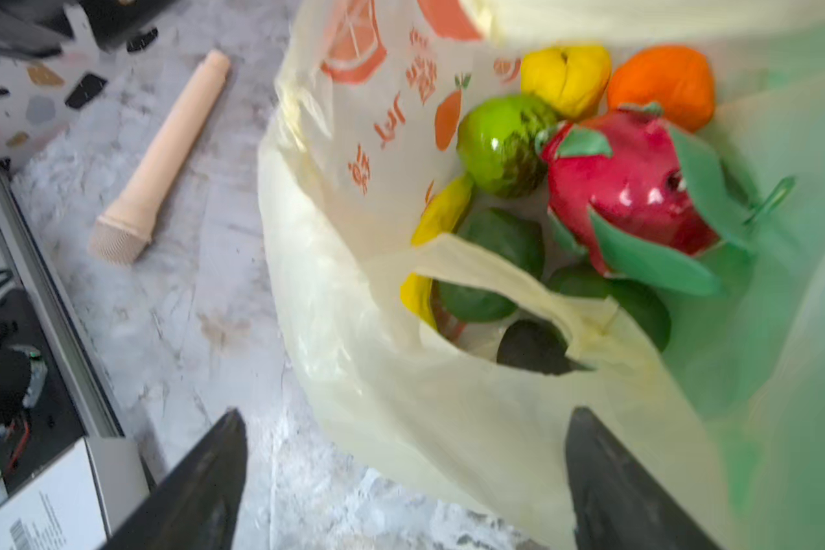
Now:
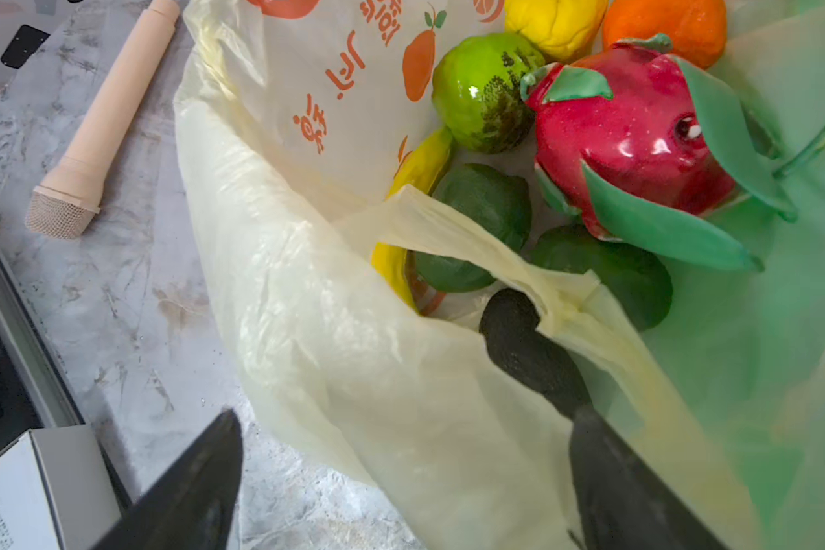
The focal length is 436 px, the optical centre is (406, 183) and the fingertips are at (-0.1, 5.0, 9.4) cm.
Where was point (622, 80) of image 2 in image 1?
[621, 139]
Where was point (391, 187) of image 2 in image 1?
[419, 226]
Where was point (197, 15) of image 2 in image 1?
[285, 81]
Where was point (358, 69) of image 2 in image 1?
[399, 123]
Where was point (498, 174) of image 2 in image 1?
[515, 218]
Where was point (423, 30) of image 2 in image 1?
[453, 90]
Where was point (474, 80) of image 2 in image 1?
[495, 134]
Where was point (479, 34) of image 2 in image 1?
[499, 94]
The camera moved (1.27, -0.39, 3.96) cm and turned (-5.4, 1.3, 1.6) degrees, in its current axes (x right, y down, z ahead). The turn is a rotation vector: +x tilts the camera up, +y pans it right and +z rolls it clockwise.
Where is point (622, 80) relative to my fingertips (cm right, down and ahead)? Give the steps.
In image 1: (621, 139)
Lens distortion: small
Without the rotation = (621, 139) rotated by (5.4, -1.3, -1.6) degrees = (610, 92)
Disparity in x = 610 - 622 = -12 px
Pixels from centre = 610 - 406 = 204 px
Depth = (focal length * move right - pixels from centre * move ahead) / disparity = (436 * 1.27 - 204 * 3.96) / (-12) = (553.72 - 807.84) / (-12) = -254.12 / (-12) = 21.2 cm
Right of the camera ~ 10.5 cm
Down from the camera ~ -4.7 cm
Offset = (right, down, depth) - fingertips = (10.5, -4.7, 21.2) - (-0.1, 5.0, 9.4) = (10.6, -9.7, 11.8) cm
Between the fingers? no
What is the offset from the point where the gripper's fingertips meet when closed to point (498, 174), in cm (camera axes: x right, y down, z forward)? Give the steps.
In image 1: (515, 218)
Lens distortion: small
Without the rotation = (515, 218) rotated by (5.4, -1.3, -1.6) degrees = (505, 174)
Disparity in x = 505 - 498 = 7 px, too small to triangulate
Depth by eye ~ 27.3 cm
Right of the camera = (x - centre x) * depth / focal length = (498 - 406) * 27.3 / 436 = 5.8 cm
Down from the camera = (y - centre y) * depth / focal length = (174 - 183) * 27.3 / 436 = -0.6 cm
Offset = (right, down, depth) - fingertips = (5.8, -0.6, 27.3) - (-0.1, 5.0, 9.4) = (5.9, -5.6, 17.9) cm
Between the fingers? no
